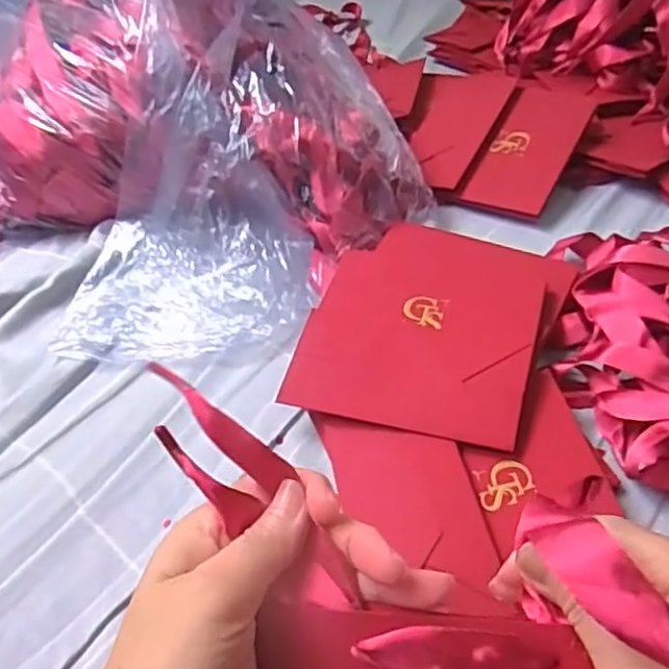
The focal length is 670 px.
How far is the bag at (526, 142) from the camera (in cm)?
56.6
